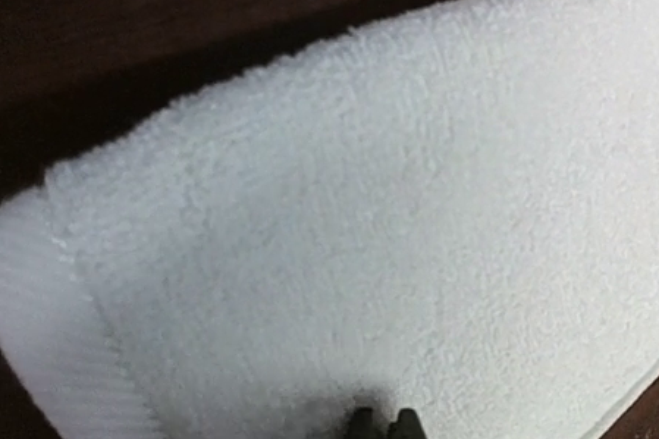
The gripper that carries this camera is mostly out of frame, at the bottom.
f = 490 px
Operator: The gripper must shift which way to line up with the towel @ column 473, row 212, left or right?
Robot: right
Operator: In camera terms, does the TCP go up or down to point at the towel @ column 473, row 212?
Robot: up
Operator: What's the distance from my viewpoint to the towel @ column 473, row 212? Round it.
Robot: 4 inches
